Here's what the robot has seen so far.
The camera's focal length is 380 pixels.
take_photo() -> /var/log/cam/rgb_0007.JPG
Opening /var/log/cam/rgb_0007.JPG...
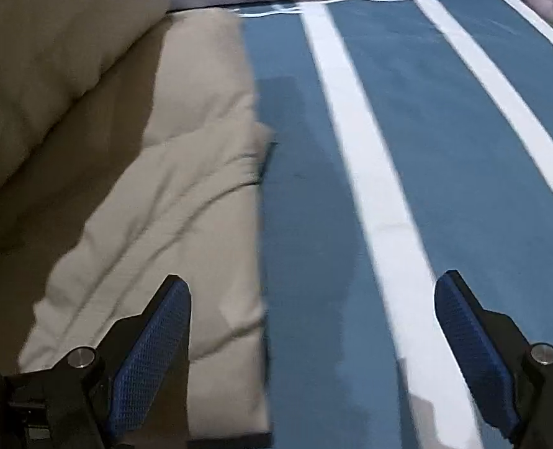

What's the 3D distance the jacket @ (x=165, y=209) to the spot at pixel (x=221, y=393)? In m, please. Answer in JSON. {"result_m": 0.075}
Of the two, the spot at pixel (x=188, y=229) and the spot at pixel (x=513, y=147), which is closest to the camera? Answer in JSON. {"result": "spot at pixel (x=188, y=229)"}
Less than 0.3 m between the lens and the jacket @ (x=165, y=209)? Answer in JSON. {"result": true}
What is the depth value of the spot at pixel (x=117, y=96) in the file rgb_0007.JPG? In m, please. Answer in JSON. {"result_m": 0.168}
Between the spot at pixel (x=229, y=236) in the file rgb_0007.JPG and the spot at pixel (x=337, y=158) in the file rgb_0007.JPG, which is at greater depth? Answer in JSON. {"result": "spot at pixel (x=337, y=158) in the file rgb_0007.JPG"}
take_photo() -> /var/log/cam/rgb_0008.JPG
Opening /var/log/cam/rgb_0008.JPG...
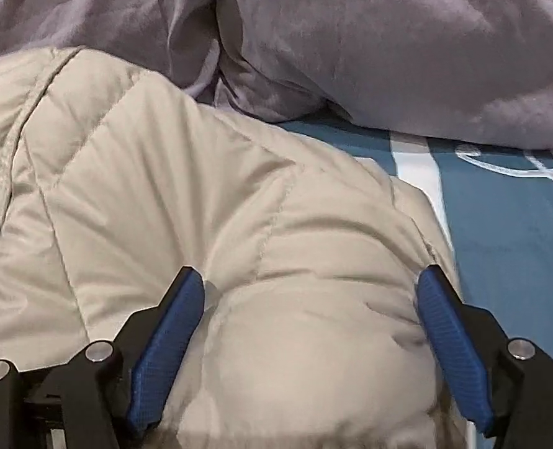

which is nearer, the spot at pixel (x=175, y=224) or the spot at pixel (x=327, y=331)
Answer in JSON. {"result": "spot at pixel (x=327, y=331)"}
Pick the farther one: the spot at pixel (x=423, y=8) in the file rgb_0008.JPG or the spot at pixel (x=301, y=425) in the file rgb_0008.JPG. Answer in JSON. {"result": "spot at pixel (x=423, y=8) in the file rgb_0008.JPG"}
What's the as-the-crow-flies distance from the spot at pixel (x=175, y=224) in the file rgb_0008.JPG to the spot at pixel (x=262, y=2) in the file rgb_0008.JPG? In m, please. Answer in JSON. {"result_m": 0.168}
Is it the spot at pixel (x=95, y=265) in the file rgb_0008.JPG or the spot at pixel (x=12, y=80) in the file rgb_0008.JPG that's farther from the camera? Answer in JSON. {"result": "spot at pixel (x=12, y=80) in the file rgb_0008.JPG"}
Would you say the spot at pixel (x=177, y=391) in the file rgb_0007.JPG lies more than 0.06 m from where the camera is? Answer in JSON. {"result": true}
